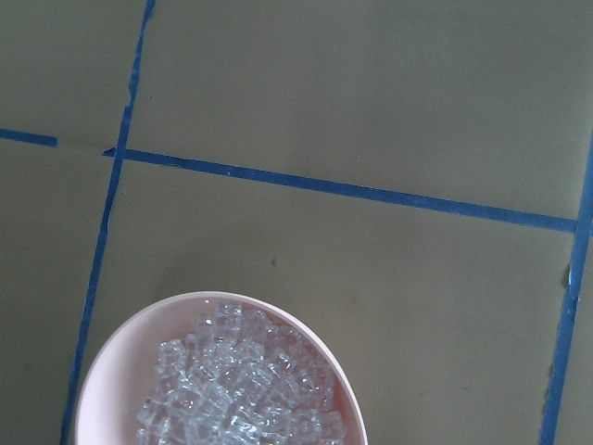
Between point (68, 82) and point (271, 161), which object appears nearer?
point (271, 161)

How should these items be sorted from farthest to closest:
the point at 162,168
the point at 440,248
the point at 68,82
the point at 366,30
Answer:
the point at 68,82, the point at 162,168, the point at 366,30, the point at 440,248

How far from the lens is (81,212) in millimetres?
420

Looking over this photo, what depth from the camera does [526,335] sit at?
13.04 inches

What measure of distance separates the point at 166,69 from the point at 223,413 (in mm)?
311

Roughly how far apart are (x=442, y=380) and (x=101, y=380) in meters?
0.259

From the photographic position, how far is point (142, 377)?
34.6cm

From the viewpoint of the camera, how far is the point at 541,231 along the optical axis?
0.333m

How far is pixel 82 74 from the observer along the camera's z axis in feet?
1.406

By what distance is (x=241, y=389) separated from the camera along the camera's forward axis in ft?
1.076

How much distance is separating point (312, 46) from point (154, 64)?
15.5 centimetres

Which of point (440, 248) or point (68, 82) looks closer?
point (440, 248)

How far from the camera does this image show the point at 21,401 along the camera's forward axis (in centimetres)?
42.2

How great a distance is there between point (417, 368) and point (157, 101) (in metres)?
0.334

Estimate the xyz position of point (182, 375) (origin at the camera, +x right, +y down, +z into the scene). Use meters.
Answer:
(-0.092, 0.124, 0.342)

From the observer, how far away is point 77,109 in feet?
1.403

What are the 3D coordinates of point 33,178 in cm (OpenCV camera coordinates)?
(-26.8, -4.3, 43.4)

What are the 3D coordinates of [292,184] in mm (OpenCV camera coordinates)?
(-5, -33, 377)

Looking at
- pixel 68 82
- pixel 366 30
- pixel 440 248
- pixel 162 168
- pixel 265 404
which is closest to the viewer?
pixel 265 404

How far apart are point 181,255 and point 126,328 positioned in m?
0.107

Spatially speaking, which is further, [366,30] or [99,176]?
[99,176]

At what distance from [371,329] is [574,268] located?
0.533 feet

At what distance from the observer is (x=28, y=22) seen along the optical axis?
448 millimetres
